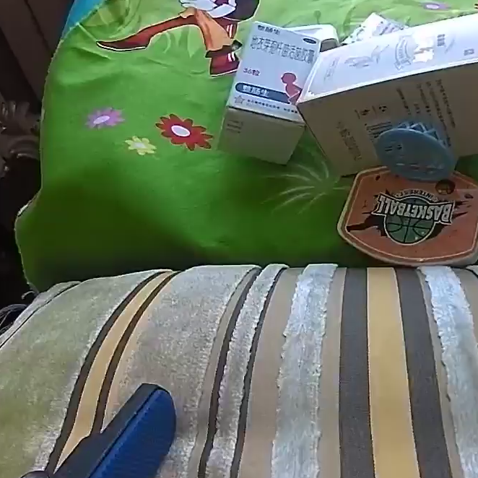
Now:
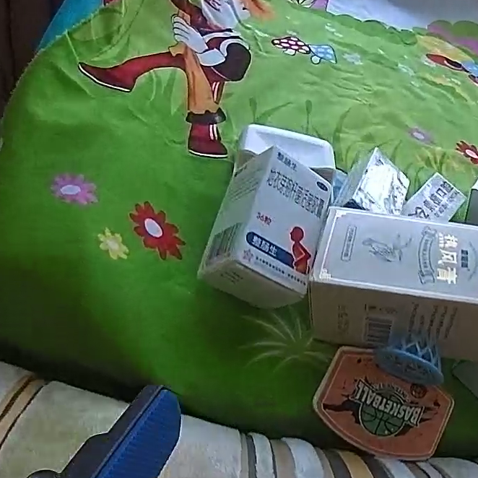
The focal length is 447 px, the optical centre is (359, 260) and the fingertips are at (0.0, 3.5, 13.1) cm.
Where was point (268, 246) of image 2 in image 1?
[259, 90]
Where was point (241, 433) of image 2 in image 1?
[259, 265]
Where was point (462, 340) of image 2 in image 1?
[472, 122]
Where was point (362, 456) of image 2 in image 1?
[395, 267]
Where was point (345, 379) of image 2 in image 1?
[366, 197]
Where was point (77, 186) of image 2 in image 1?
[106, 116]
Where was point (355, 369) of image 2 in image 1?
[375, 186]
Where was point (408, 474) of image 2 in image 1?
[441, 269]
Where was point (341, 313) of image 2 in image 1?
[342, 131]
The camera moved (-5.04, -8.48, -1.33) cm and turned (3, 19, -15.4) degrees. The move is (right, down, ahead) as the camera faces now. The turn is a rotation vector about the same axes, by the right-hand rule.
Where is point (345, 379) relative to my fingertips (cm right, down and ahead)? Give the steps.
In image 1: (366, 197)
Lens distortion: small
With the camera's turn undone = (366, 197) rotated by (-3, -19, 15.4) degrees = (230, 202)
Parallax in y = 202 - 379 = -177 px
Pixels from centre = 202 - 260 = -58 px
Depth = (focal length · move down - pixels from centre · move ahead) / parallax = (447 · (-8.48) - (-58) · (-1.33)) / (-177) = (-3790.56 - 77.14) / (-177) = -3867.7 / (-177) = 21.9 cm
Right of the camera ≈ -0.7 cm
Down from the camera ≈ 6.0 cm
Offset = (right, down, depth) - fingertips = (-0.7, 6.0, 21.9) - (0.0, 3.5, 13.1) = (-0.7, 2.5, 8.8) cm
Is that point where the fingertips would close? no
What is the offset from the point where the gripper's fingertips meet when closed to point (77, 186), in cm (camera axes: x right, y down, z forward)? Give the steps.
In image 1: (106, 116)
Lens distortion: too large to triangulate
Depth by eye ≈ 18.7 cm
Right of the camera ≈ -14.0 cm
Down from the camera ≈ -3.7 cm
Offset = (right, down, depth) - fingertips = (-14.0, -3.7, 18.7) - (0.0, 3.5, 13.1) = (-14.0, -7.2, 5.6) cm
Is that point where the fingertips would close? no
